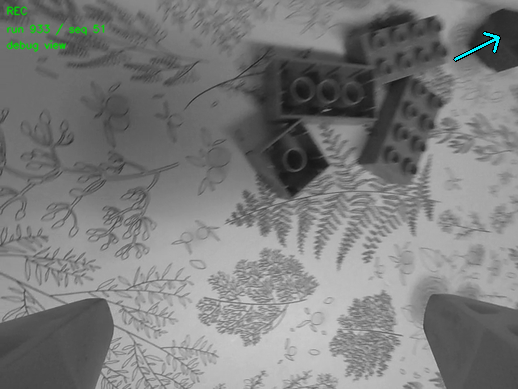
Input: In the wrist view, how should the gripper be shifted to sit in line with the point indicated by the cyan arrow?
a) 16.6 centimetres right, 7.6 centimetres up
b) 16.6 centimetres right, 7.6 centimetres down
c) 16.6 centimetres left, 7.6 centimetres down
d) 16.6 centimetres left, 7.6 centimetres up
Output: a
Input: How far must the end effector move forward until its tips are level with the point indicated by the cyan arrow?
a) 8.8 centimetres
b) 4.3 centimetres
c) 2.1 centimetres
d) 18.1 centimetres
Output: d
